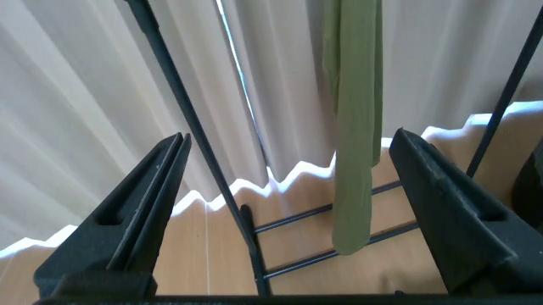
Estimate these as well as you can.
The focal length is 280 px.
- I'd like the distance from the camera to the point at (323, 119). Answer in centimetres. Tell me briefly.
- Roughly 87.7 cm.
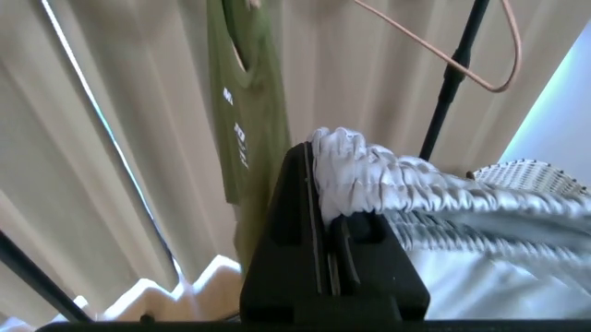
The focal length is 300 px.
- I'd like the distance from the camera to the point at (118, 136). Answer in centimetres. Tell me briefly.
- Roughly 57.6 cm.
